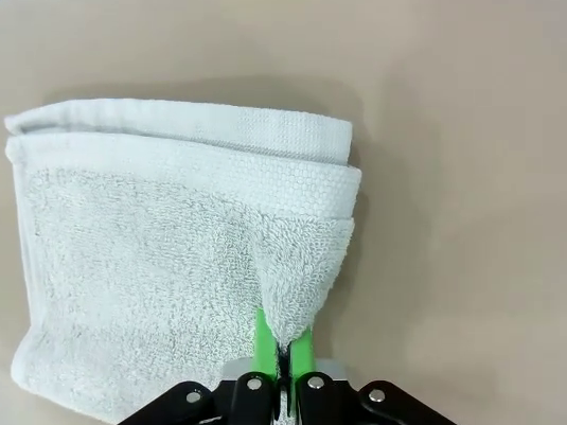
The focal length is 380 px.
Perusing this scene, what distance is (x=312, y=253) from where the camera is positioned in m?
0.13

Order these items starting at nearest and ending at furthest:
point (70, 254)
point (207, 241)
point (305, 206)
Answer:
point (305, 206) → point (207, 241) → point (70, 254)

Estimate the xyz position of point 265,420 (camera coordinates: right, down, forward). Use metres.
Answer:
(-0.004, 0.052, 0.087)

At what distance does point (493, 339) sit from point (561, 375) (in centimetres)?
4.9

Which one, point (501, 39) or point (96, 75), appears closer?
point (501, 39)

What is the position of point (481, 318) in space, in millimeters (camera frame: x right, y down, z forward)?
(88, 45, 149)

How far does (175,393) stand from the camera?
3.84 inches

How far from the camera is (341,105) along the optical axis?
14.9cm

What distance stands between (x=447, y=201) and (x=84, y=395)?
0.655ft

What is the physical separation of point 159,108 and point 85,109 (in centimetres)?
4.1

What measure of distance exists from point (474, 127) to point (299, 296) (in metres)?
0.09

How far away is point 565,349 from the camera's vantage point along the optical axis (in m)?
0.14

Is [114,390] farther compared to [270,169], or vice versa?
[114,390]

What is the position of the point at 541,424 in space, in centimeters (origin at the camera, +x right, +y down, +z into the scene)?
(13.9, 11.0, 14.9)

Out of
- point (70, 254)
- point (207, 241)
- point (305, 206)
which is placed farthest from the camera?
point (70, 254)

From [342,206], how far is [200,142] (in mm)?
56

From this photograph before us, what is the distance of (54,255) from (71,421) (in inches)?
6.61

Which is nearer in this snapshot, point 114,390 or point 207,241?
point 207,241

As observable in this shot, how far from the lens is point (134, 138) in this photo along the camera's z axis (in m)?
0.14

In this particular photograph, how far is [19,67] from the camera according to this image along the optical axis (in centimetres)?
18.9

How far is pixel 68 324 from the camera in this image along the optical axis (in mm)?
174

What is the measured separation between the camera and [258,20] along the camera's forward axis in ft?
0.49

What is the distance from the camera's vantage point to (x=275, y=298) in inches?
5.10
